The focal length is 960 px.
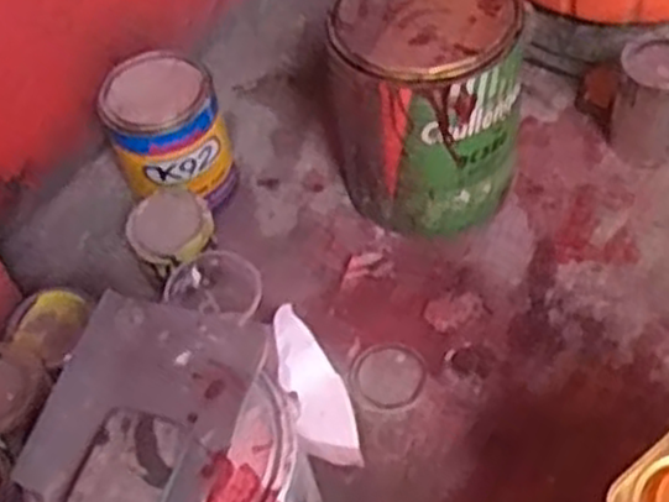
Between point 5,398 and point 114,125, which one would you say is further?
point 114,125

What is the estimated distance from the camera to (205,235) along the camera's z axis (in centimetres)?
84.6

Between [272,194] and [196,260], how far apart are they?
0.515 ft

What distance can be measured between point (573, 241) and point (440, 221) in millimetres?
124

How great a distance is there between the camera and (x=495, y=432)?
774mm

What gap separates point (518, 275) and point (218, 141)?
1.002 ft

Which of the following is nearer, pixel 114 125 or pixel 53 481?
pixel 53 481

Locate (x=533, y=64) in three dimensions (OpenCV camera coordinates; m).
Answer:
(0.217, -0.203, 1.044)

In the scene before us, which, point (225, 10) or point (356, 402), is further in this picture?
point (225, 10)

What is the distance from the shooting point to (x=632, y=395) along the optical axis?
2.561 feet

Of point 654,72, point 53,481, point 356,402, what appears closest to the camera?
point 53,481

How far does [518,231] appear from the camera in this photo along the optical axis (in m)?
0.90

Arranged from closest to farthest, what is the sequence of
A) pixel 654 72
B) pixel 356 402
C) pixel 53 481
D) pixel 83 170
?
pixel 53 481
pixel 356 402
pixel 654 72
pixel 83 170

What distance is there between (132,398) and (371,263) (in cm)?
34.4

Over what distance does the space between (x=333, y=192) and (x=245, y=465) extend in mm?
445

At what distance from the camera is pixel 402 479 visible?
0.75 meters

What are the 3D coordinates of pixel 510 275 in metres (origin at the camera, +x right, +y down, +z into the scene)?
(0.159, 0.022, 0.868)

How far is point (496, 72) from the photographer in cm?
77.9

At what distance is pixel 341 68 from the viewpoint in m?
0.78

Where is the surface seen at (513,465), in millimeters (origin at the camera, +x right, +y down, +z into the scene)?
(141, 169, 752)

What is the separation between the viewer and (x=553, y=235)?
2.941 feet

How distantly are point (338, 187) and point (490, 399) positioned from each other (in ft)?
0.93

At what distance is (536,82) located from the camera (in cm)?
102.6
